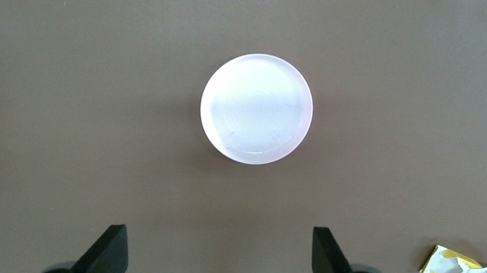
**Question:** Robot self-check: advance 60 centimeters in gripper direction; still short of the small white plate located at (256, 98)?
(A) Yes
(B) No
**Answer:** B

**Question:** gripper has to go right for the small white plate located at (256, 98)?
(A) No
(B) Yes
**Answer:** B

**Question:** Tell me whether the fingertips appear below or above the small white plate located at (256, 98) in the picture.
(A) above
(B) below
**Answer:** B

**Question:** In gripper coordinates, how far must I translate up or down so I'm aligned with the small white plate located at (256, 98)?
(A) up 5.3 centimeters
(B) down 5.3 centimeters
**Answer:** A

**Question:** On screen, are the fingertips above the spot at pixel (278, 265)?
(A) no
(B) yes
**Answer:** B

